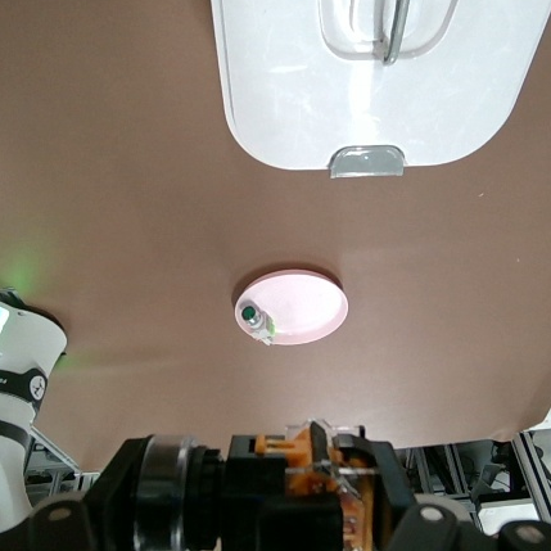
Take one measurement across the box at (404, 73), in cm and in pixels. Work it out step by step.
Actual size ~ 23.4 cm
Edges: (220, 73), (525, 73)
Apparent size = 525 - 220 = 305 px
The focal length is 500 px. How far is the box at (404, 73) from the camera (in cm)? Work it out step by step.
Depth = focal length * actual size / apparent size = 500 * 23.4 / 305 = 38.4 cm
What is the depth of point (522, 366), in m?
1.03
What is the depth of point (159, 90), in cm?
53.0
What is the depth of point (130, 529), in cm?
13.6
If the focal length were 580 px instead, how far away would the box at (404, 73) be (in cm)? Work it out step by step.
Depth = focal length * actual size / apparent size = 580 * 23.4 / 305 = 44.5 cm
